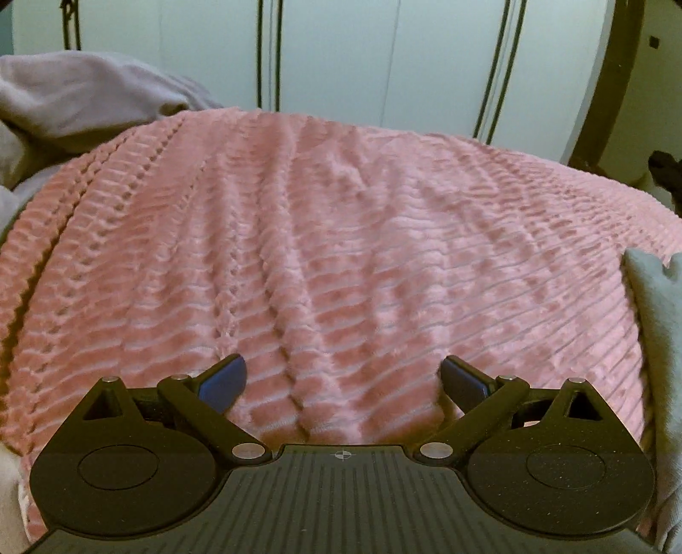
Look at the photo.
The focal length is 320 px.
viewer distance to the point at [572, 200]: 0.31m
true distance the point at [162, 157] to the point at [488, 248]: 0.31m
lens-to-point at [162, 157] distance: 0.26m
